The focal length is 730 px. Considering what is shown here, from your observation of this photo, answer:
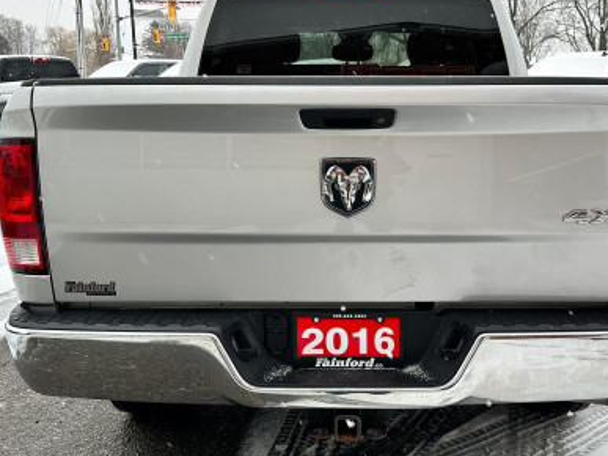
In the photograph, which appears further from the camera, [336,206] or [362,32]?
[362,32]

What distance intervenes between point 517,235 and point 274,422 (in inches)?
72.5

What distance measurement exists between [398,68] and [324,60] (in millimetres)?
410

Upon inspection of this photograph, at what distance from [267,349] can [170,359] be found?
1.07ft

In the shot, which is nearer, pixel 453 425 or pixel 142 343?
pixel 142 343

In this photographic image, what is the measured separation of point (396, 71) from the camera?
401cm

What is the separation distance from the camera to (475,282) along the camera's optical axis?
7.43 ft

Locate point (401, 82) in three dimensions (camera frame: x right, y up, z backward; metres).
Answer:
(0.30, 0.44, -2.24)

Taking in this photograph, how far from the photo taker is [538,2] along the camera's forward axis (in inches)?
1517

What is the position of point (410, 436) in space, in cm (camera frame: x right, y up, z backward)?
(50, -97, -335)

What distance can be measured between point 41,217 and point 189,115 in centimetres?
58

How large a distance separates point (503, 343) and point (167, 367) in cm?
103

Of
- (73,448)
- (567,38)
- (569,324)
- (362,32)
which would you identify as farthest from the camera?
(567,38)

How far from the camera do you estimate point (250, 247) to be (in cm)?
230

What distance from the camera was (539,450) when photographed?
316 cm

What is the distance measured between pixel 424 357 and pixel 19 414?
241cm

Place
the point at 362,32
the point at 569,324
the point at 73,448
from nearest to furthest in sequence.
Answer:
the point at 569,324 → the point at 73,448 → the point at 362,32

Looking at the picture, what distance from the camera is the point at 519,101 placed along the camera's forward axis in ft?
7.11

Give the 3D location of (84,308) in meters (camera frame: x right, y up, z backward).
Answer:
(-0.72, -0.27, -2.45)

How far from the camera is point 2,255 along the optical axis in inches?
284

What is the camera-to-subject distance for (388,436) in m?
3.39

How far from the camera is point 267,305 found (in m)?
2.37

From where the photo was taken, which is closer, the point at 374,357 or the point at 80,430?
the point at 374,357
